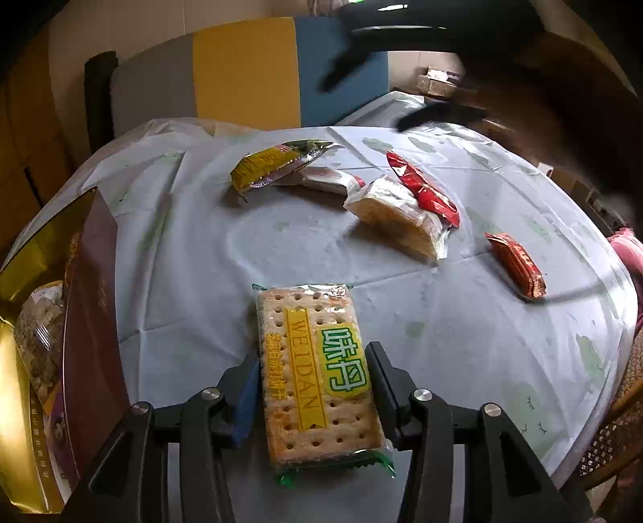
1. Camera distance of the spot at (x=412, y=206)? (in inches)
7.5
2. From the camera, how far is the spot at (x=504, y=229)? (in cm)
22.0
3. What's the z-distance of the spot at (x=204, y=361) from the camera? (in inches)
4.7
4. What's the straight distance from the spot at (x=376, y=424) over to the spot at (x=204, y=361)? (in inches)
3.6
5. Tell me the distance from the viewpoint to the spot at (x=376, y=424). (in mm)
86
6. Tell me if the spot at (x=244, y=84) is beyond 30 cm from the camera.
yes
